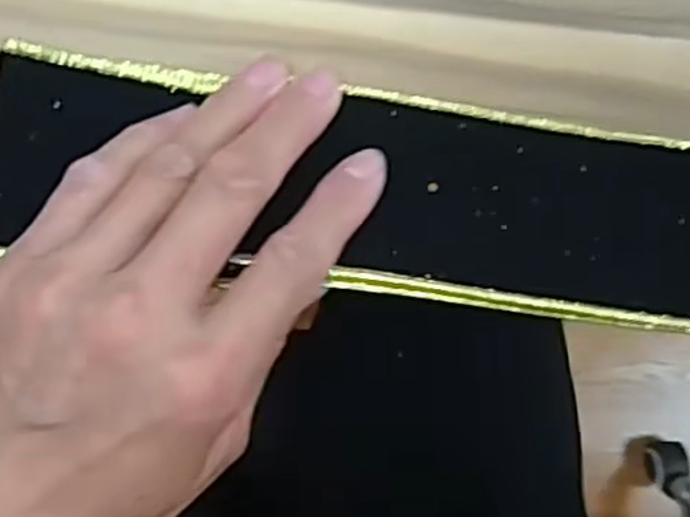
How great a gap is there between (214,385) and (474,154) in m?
0.109

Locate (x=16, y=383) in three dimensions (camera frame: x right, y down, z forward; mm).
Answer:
(-79, 30, 209)

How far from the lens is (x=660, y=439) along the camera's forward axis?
3.533ft

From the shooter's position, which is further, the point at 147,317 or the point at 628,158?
the point at 628,158

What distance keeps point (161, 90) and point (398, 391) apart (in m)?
0.312

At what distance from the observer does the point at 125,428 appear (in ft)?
0.665

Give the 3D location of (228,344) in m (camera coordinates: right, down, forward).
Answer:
(-0.027, 0.020, 0.203)

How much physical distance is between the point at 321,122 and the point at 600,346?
3.120 feet

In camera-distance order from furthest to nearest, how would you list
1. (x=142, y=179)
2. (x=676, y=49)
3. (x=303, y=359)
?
1. (x=303, y=359)
2. (x=676, y=49)
3. (x=142, y=179)

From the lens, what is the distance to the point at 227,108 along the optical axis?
0.239 m

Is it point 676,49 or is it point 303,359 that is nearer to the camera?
point 676,49

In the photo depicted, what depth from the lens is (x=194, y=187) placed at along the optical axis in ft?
0.719

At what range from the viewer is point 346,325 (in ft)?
1.715

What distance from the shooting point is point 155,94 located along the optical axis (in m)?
0.253

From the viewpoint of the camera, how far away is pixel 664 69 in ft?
0.927

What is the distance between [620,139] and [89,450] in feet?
0.582

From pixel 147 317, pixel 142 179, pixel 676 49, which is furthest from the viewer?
pixel 676 49

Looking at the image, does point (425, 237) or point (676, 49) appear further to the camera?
point (676, 49)

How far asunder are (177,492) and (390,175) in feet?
0.345

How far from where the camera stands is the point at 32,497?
8.24 inches

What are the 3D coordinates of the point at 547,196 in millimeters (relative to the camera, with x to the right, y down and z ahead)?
(61, -19, 257)

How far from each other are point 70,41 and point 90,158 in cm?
4.8

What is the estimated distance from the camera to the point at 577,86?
277mm
